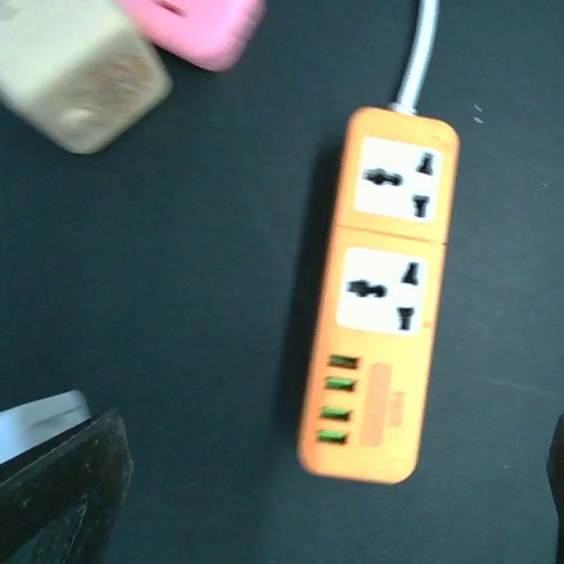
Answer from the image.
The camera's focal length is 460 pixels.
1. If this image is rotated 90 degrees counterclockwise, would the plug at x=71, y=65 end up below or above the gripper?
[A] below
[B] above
A
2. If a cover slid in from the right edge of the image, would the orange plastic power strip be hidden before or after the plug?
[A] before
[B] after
A
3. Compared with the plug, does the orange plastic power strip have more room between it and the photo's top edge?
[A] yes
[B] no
A
